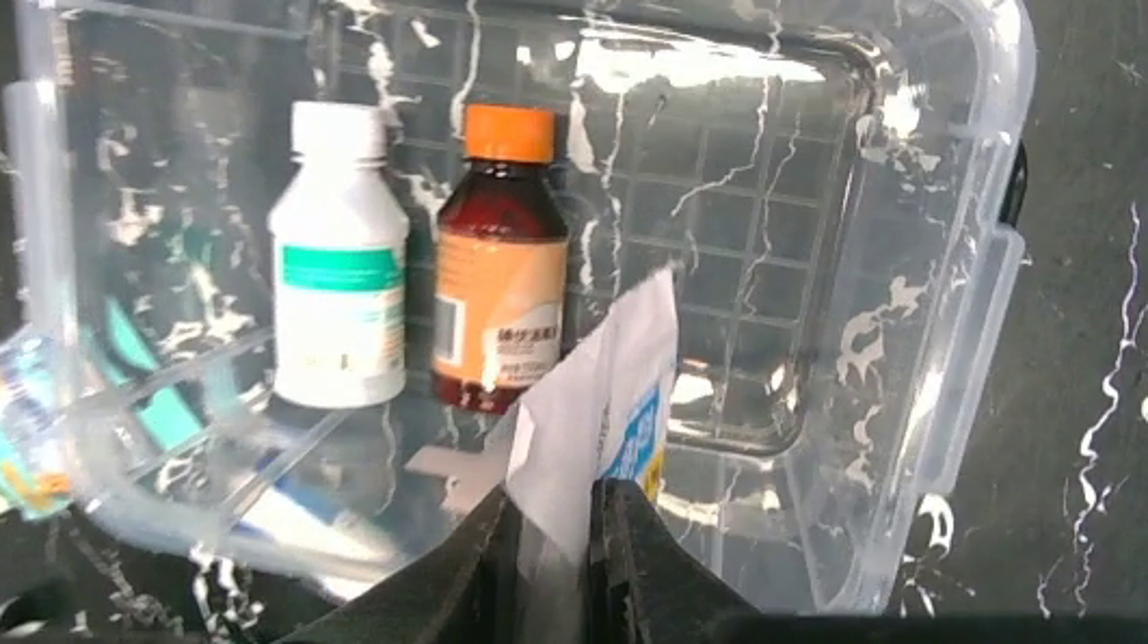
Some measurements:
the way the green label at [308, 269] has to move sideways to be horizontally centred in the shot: right.
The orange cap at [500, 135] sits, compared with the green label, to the right in the photo.
